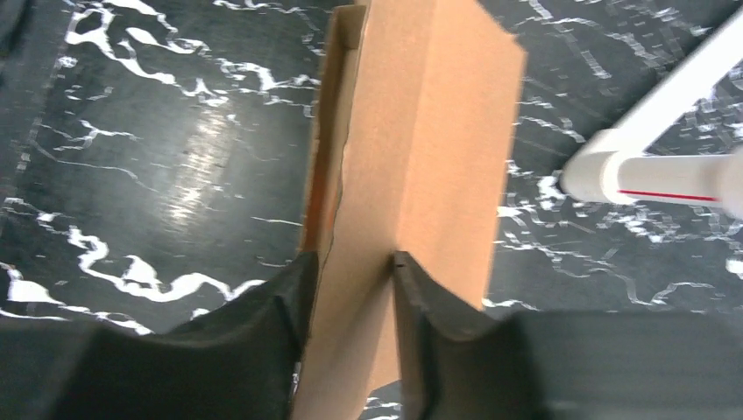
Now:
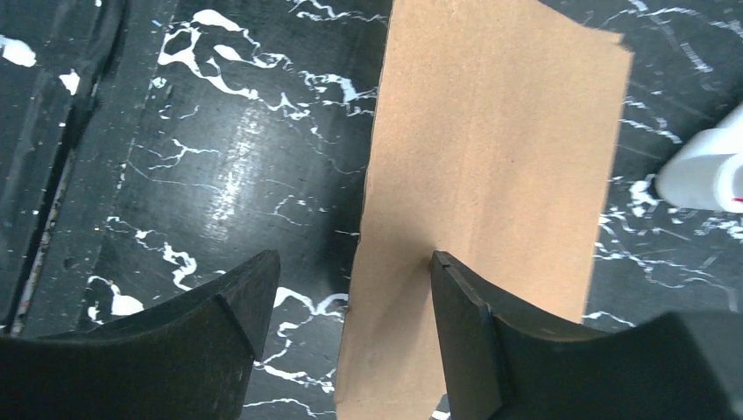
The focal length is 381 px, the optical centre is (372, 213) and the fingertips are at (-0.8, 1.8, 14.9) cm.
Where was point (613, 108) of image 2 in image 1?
[511, 103]
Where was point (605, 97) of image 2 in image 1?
[506, 93]
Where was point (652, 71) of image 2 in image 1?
[556, 74]
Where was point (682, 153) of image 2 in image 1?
[581, 151]
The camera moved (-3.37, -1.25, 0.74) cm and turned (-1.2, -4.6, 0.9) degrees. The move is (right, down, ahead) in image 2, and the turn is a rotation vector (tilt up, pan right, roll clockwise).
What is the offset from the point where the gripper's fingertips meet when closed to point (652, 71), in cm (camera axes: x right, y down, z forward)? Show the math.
Match in image 1: (556, 74)
Lens distortion: small
Corrected for the turn = (556, 74) rotated by (1.2, 4.6, -0.9) degrees = (595, 55)
Disparity in x = 595 − 652 = -57 px
Pixels from centre = 595 − 372 = 223 px
Depth = (focal length × move right − pixels from centre × move ahead) ÷ disparity = (381 × (-3.37) − 223 × 0.74) ÷ (-57) = (-1283.97 − 165.02) ÷ (-57) = -1448.99 ÷ (-57) = 25.4 cm
Right of the camera ≈ 19.0 cm
Down from the camera ≈ -9.6 cm
From the fingertips = (right, down, depth) − fingertips = (19.0, -9.6, 25.4) − (-0.8, 1.8, 14.9) = (19.8, -11.4, 10.5) cm
Is that point where the fingertips would close? no
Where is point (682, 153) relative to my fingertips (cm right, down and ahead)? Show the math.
Match in image 1: (581, 151)
Lens distortion: small
Corrected for the turn = (581, 151) rotated by (1.2, 4.6, -0.9) degrees = (622, 136)
Disparity in x = 622 − 682 = -60 px
Pixels from centre = 622 − 372 = 250 px
Depth = (focal length × move right − pixels from centre × move ahead) ÷ disparity = (381 × (-3.37) − 250 × 0.74) ÷ (-60) = (-1283.97 − 185) ÷ (-60) = -1468.97 ÷ (-60) = 24.5 cm
Right of the camera ≈ 20.3 cm
Down from the camera ≈ -3.9 cm
From the fingertips = (right, down, depth) − fingertips = (20.3, -3.9, 24.5) − (-0.8, 1.8, 14.9) = (21.1, -5.7, 9.6) cm
Is that point where the fingertips would close? no
